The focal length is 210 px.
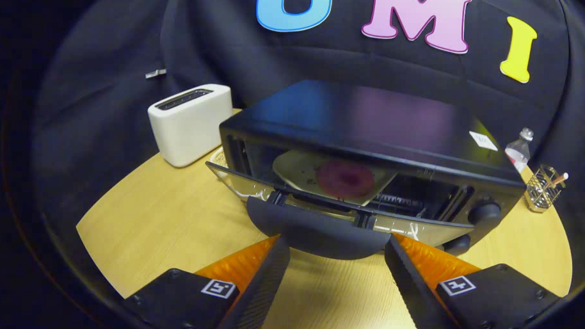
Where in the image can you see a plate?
[297, 168]

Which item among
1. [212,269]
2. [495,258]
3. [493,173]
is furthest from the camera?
[495,258]

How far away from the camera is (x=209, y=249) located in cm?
26.4

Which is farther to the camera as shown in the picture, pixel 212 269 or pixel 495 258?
pixel 495 258

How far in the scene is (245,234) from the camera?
0.290 m

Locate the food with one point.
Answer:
(345,178)

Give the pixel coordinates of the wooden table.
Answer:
[150, 229]

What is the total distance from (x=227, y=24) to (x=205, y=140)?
546mm

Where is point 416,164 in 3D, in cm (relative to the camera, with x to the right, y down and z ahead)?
(10.5, 0.1, 15.7)

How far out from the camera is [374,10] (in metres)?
0.460

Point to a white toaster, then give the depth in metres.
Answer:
[189,123], 0.424 metres

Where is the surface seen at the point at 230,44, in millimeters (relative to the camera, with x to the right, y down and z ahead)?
(-260, -501, 642)

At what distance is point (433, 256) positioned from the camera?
88mm

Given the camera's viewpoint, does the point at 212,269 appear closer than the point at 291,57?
Yes

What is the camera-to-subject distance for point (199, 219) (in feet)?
1.035

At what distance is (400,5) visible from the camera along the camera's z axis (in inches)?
16.27

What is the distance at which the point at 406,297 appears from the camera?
7.7 centimetres

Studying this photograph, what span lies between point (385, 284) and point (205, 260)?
23.9 centimetres

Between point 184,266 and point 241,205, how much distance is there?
157 millimetres

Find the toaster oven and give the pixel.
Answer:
(367,133)

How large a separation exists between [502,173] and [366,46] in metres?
0.622

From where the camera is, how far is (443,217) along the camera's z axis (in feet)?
0.602
